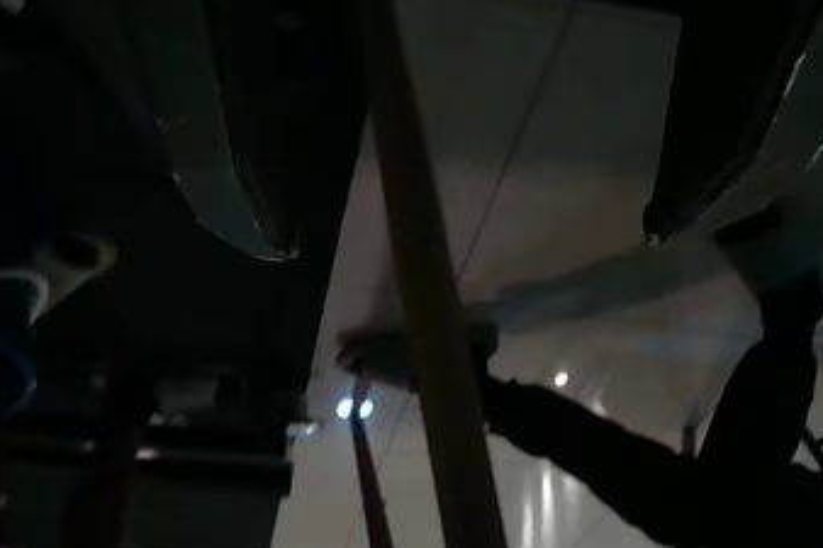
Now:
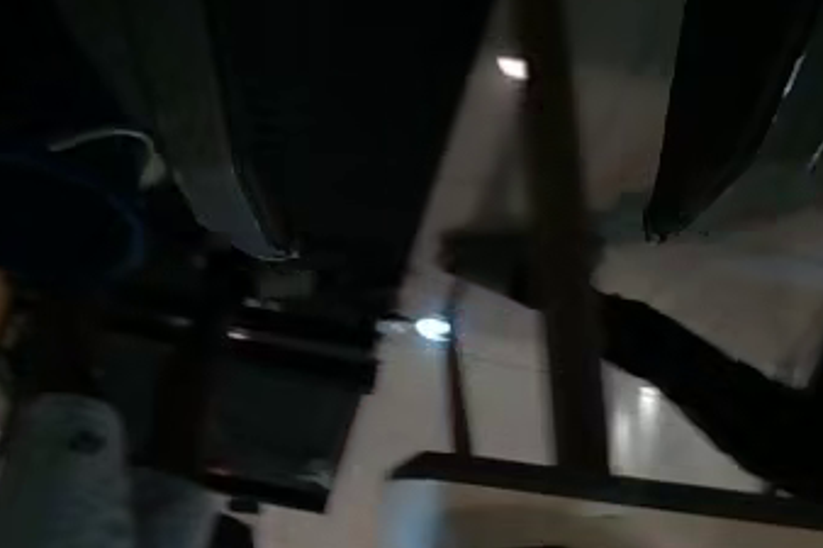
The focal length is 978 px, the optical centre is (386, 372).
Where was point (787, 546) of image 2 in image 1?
out of view
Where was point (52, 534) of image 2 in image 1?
out of view
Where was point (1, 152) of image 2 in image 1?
out of view
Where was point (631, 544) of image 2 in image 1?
out of view
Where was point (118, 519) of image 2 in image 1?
out of view
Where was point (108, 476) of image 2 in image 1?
out of view
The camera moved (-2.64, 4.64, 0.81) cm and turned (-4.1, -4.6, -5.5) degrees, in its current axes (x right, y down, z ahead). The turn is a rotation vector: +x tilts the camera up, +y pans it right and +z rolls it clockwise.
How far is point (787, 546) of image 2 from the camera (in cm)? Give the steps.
Same point in image 1: out of view, so can't triangulate
Depth ~ 58.2 cm
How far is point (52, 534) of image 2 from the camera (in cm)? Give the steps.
Same point in image 1: out of view, so can't triangulate
Depth ~ 113.2 cm
